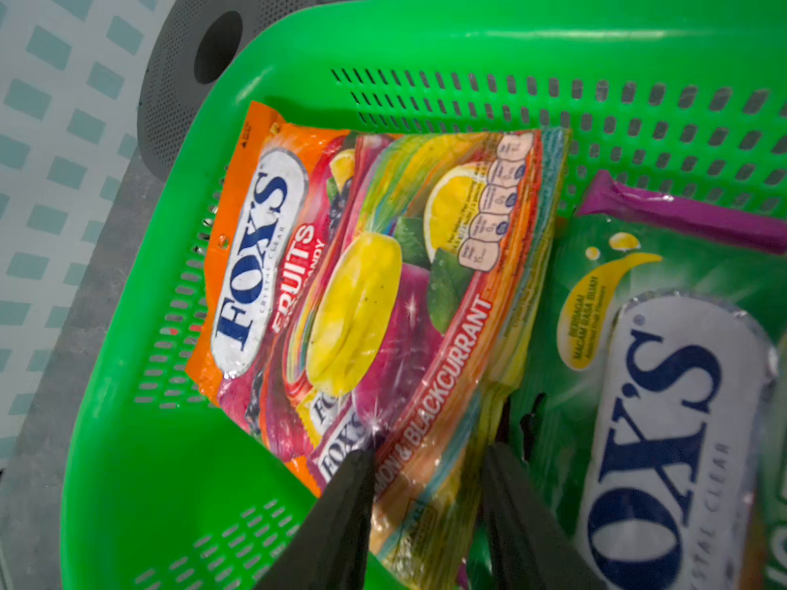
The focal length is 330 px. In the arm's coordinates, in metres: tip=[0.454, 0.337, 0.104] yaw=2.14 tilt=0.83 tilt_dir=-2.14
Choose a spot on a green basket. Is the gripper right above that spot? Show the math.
Green basket: at (741, 105)
Spot straight below the gripper: (430, 475)
Error right in the image ≈ 0.088 m
Error up in the image ≈ 0.090 m
Image right, in the arm's axes = (cos(yaw), sin(yaw)) = (cos(2.14), sin(2.14)) = (-0.539, 0.842)
Image up, in the arm's axes = (-sin(yaw), cos(yaw)) = (-0.842, -0.539)
Move = error right × image right + error up × image up = 0.088 × (-0.539, 0.842) + 0.090 × (-0.842, -0.539) = (-0.123, 0.026) m
New position = tip + move = (0.454, 0.337) + (-0.123, 0.026) = (0.331, 0.363) m
Length of the move = √((-0.123)² + 0.026²) = 0.126 m
Lined up (within 0.02 m)? 0.126 ≥ 0.02, so no
